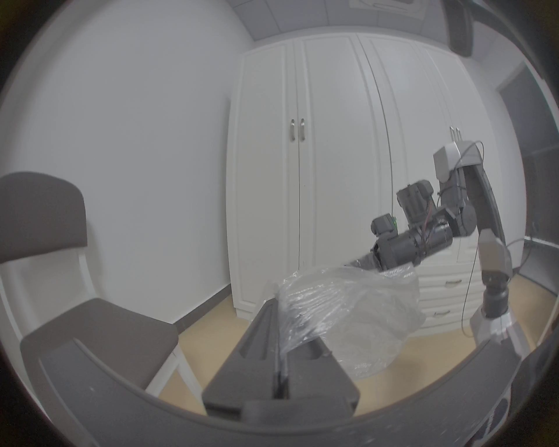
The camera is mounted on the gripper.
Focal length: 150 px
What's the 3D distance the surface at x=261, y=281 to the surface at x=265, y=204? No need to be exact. 40 centimeters
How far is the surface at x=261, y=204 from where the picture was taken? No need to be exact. 72 centimeters
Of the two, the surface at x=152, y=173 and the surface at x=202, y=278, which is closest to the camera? the surface at x=152, y=173
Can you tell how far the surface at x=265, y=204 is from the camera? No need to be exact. 71 centimeters
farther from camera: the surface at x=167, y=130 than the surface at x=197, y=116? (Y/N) N
